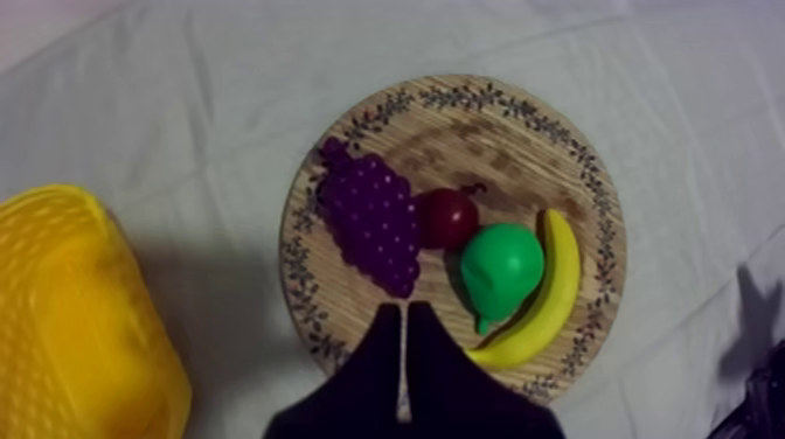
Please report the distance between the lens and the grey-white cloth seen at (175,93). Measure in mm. 385 millimeters
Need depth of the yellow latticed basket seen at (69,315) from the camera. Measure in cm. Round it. 34 centimeters
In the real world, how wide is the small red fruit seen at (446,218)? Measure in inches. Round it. 2 inches
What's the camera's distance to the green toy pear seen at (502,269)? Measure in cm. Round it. 34 centimeters
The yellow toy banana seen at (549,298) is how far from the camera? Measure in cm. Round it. 37 centimeters
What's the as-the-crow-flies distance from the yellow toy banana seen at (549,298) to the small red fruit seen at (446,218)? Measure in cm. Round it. 12 centimeters
